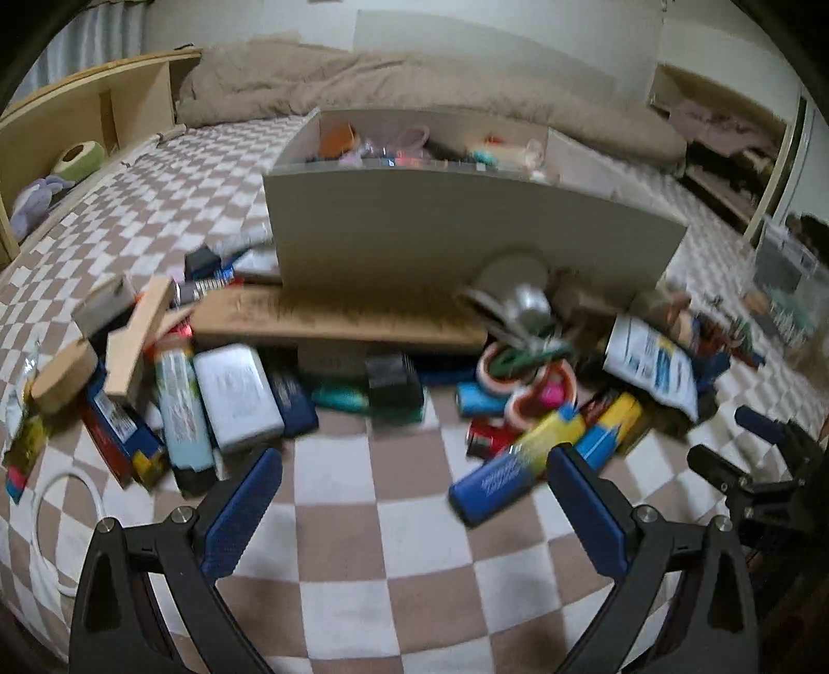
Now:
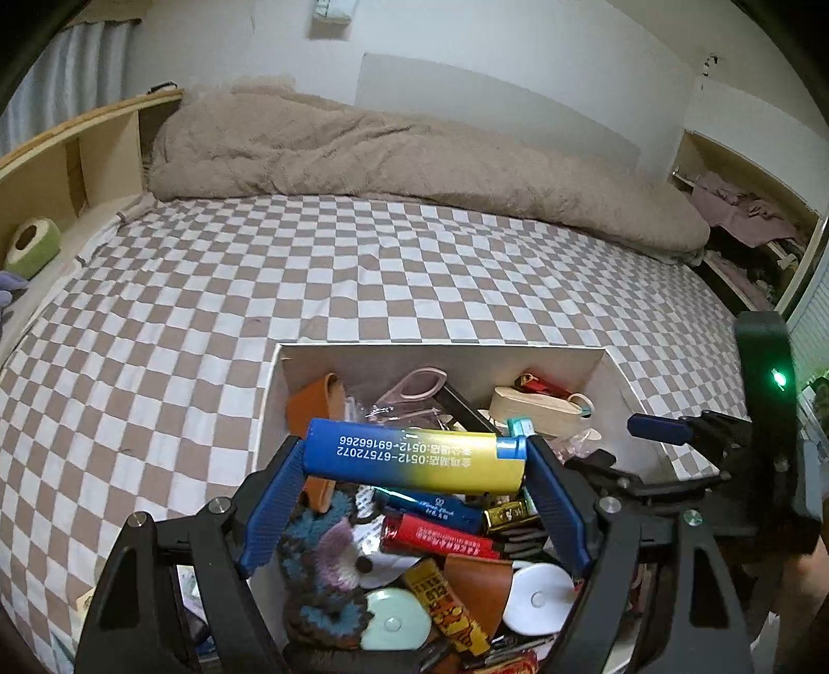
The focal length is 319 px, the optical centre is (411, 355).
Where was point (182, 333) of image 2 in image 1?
[228, 171]
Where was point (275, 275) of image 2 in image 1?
hidden
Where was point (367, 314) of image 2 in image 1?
hidden
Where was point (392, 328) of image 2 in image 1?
hidden
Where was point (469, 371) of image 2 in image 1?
[446, 133]
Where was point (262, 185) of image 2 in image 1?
[281, 108]
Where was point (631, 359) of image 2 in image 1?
hidden
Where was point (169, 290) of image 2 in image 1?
[214, 158]
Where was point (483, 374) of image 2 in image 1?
[456, 137]
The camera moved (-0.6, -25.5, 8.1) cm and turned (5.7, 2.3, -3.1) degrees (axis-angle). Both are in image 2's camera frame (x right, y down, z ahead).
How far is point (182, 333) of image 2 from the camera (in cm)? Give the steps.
In image 1: (228, 171)
Lens distortion: too large to triangulate
Estimated depth ~ 33.8 cm
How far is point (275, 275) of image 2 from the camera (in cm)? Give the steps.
In image 1: hidden, so can't triangulate
Estimated depth ~ 45.1 cm
